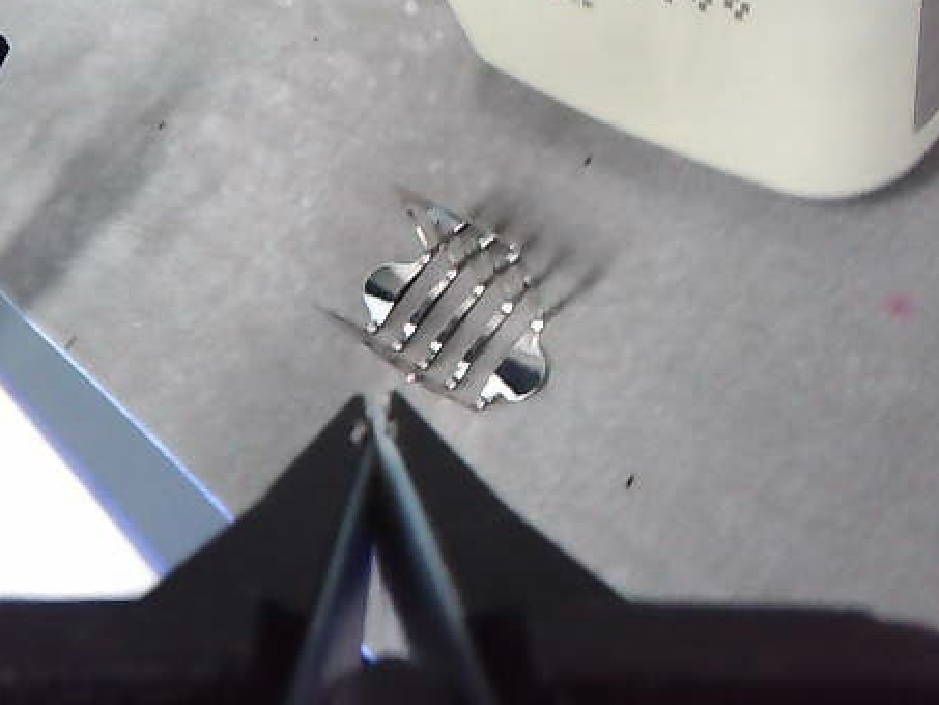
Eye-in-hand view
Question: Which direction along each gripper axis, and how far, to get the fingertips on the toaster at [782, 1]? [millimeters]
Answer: 131 to the right, 33 up and 208 forward

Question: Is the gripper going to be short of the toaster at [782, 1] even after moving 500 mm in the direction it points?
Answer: Nope.

